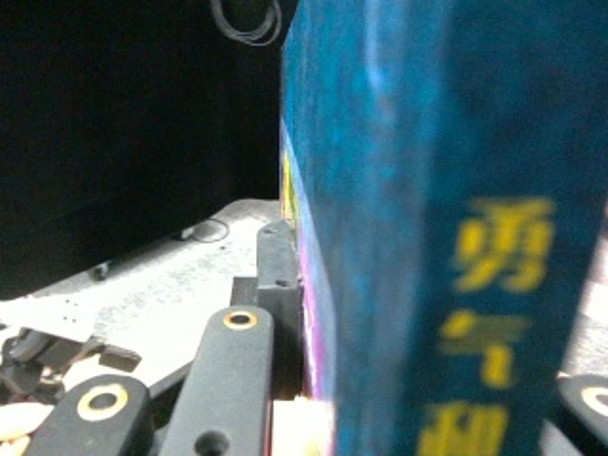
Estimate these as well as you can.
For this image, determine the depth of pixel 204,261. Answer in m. 1.672 meters
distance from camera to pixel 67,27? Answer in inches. 41.8 inches
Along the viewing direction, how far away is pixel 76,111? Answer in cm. 116.6 centimeters
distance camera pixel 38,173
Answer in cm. 116.0 centimeters
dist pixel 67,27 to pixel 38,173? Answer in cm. 42.1 centimeters
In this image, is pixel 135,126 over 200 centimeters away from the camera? no
